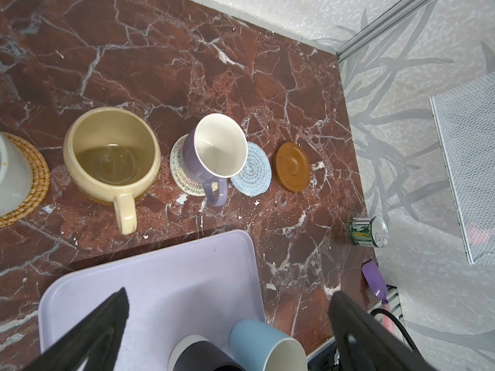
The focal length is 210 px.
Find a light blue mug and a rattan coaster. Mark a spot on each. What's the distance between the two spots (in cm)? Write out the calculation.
Light blue mug: pixel (263, 348), depth ≈ 28.0 cm
Rattan coaster: pixel (36, 160), depth ≈ 26.0 cm
Offset in the image plane ≈ 37.1 cm
Depth offset = 28.0 - 26.0 = 2.0 cm
Distance = √(offset in the image plane² + depth offset²) = √(37.1² + 2.0²) = 37.2 cm
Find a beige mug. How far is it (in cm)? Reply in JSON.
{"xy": [112, 153], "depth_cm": 29.6}
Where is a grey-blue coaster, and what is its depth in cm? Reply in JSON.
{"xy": [251, 181], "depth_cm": 42.0}
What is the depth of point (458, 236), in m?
0.523
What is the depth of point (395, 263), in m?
0.640
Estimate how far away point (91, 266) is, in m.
0.277
